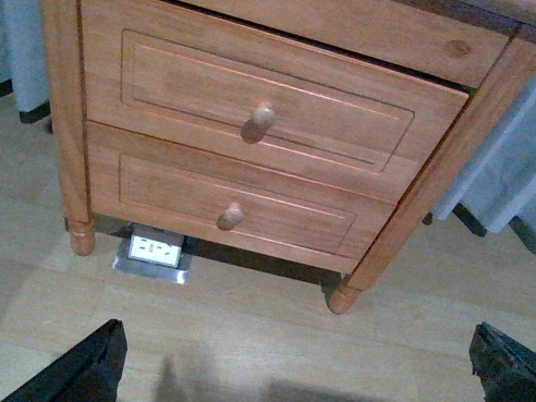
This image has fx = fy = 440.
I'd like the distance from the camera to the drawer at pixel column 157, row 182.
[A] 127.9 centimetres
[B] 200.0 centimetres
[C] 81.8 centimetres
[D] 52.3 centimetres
D
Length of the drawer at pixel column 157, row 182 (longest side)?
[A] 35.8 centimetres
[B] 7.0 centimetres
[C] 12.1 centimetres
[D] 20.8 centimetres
A
